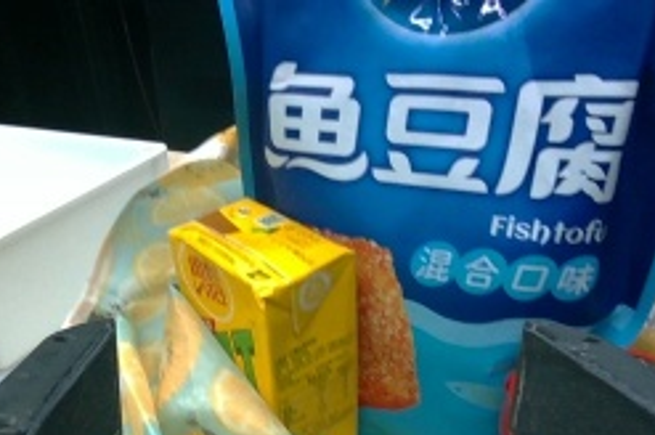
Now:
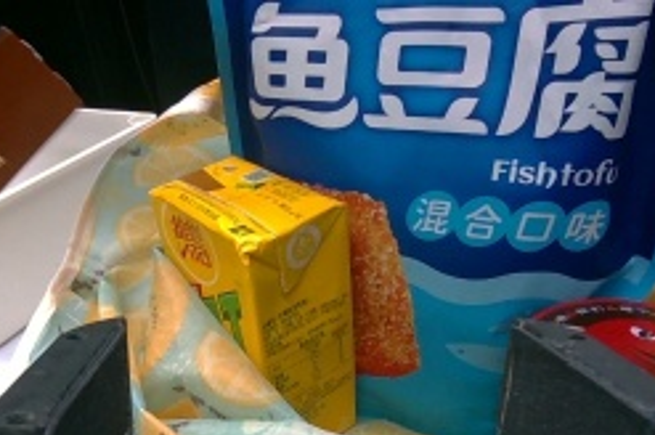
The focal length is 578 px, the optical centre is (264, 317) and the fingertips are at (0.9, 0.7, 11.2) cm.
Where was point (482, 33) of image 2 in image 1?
[483, 102]
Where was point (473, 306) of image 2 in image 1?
[470, 347]
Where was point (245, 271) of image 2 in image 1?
[260, 313]
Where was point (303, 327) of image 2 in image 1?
[311, 364]
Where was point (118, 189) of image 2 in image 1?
[136, 227]
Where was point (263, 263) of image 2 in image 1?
[277, 306]
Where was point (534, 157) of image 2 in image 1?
[529, 214]
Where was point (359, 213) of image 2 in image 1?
[366, 258]
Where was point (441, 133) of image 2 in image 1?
[444, 190]
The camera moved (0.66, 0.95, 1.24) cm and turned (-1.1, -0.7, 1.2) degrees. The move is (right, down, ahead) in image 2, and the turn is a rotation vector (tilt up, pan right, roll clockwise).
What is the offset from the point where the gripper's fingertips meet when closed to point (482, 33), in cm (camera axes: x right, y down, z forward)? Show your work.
Same point in image 1: (483, 102)
Lens distortion: small
With the camera's turn undone = (483, 102) rotated by (1.1, 0.7, -1.2) degrees = (488, 84)
Disparity in y = 84 - 33 = 51 px
Pixels from centre = 84 - 317 = -233 px
Depth = (focal length * move down - pixels from centre * move ahead) / disparity = (578 * 0.95 - (-233) * 1.24) / 51 = (549.1 - (-288.92)) / 51 = 838.02 / 51 = 16.4 cm
Right of the camera = (x - centre x) * depth / focal length = (482 - 264) * 16.4 / 578 = 6.2 cm
Down from the camera = (y - centre y) * depth / focal length = (33 - 317) * 16.4 / 578 = -8.1 cm
Offset = (right, down, depth) - fingertips = (6.2, -8.1, 16.4) - (0.9, 0.7, 11.2) = (5.3, -8.8, 5.2) cm
Between the fingers? no
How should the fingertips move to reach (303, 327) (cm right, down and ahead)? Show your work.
Same point in image 1: (311, 364)
Lens distortion: small
With the camera's turn undone = (311, 364) rotated by (1.1, 0.7, -1.2) degrees = (319, 352)
Disparity in y = 352 - 327 = 25 px
Pixels from centre = 352 - 317 = 35 px
Depth = (focal length * move down - pixels from centre * move ahead) / disparity = (578 * 0.95 - 35 * 1.24) / 25 = (549.1 - 43.4) / 25 = 505.7 / 25 = 20.2 cm
Right of the camera = (x - centre x) * depth / focal length = (303 - 264) * 20.2 / 578 = 1.4 cm
Down from the camera = (y - centre y) * depth / focal length = (327 - 317) * 20.2 / 578 = 0.3 cm
Offset = (right, down, depth) - fingertips = (1.4, 0.3, 20.2) - (0.9, 0.7, 11.2) = (0.5, -0.4, 9.0) cm
Between the fingers? no
